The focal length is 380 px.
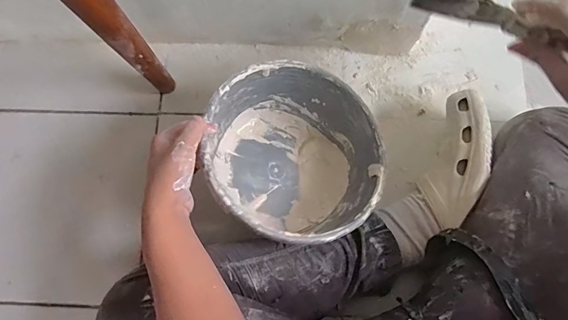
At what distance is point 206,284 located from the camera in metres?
0.38

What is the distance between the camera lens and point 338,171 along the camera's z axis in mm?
564

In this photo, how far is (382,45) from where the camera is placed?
62.4 cm

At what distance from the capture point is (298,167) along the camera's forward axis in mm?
576

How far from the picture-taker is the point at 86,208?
595mm

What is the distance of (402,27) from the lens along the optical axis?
0.56 metres

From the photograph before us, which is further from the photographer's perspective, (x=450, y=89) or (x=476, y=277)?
(x=450, y=89)

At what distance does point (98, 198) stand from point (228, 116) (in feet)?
0.84

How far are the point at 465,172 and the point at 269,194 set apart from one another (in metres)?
0.27

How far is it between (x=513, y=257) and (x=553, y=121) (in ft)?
0.63

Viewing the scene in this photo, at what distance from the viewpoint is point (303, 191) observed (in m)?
0.56

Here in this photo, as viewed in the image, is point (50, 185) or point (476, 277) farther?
point (50, 185)

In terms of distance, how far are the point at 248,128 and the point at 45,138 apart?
0.33 meters

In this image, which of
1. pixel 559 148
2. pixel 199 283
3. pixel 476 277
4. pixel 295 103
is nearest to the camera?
pixel 199 283

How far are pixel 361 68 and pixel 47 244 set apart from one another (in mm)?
572

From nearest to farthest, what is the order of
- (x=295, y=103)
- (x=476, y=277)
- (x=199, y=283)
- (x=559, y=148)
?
(x=199, y=283) < (x=476, y=277) < (x=559, y=148) < (x=295, y=103)

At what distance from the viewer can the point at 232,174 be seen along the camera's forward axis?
1.788 feet

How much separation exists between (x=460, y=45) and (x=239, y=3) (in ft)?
1.24

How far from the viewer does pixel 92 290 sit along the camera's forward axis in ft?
1.82

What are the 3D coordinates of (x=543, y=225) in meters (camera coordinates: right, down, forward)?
(0.290, 0.073, 0.420)

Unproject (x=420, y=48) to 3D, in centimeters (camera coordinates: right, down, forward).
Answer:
(22.9, -18.7, 63.2)

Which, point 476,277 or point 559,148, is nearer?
point 476,277

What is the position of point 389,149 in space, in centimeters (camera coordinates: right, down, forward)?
(16.8, -1.7, 59.9)
